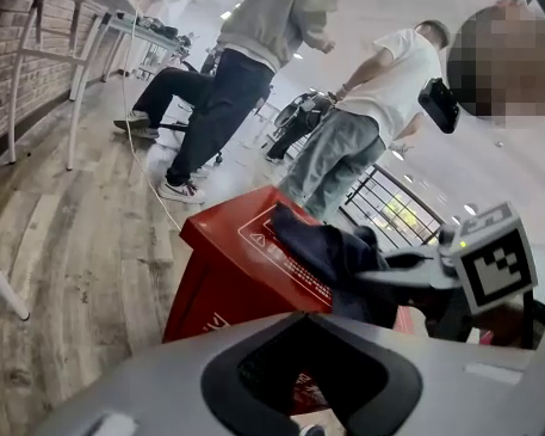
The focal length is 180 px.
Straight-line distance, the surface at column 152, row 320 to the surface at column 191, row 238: 54.5cm.
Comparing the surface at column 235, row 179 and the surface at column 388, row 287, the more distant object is the surface at column 235, row 179.
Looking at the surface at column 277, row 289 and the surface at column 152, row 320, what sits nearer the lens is the surface at column 277, row 289.
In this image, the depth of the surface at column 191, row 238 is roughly 17.7cm.
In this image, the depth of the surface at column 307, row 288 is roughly 18.4cm.
